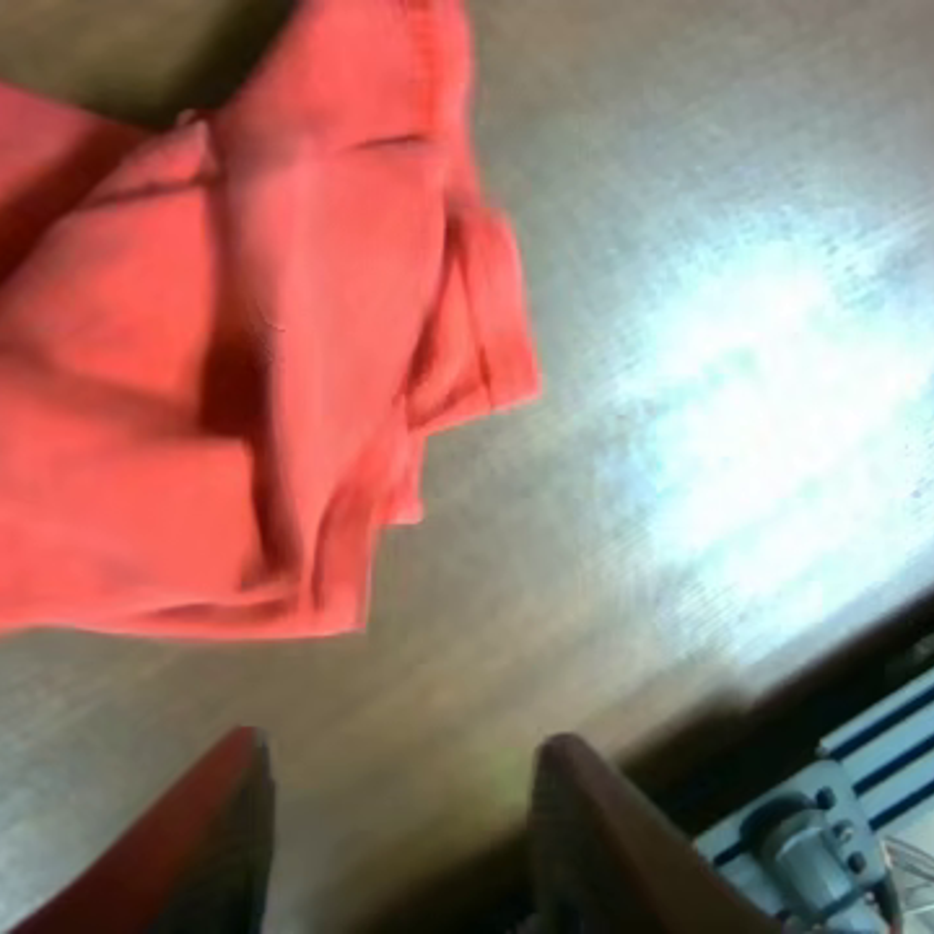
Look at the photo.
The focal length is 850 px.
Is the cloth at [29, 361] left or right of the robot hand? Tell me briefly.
Left, judging by the image.
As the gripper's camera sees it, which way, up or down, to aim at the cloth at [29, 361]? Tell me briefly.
Up from the camera's view.
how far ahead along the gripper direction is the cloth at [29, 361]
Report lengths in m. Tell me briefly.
Still 0.11 meters.
